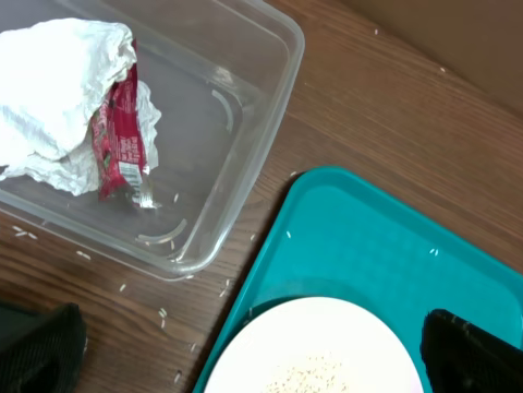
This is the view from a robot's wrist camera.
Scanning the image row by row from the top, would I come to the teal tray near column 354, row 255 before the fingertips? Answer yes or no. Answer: Yes
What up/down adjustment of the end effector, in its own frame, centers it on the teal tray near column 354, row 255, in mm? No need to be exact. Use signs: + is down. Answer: +120
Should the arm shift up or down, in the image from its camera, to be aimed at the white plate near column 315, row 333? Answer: down
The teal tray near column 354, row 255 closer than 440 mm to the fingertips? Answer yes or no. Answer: Yes
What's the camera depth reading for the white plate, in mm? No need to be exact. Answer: 288
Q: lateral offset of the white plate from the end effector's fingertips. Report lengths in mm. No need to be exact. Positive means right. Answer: +50
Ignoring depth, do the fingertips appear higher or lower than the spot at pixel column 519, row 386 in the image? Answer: Higher
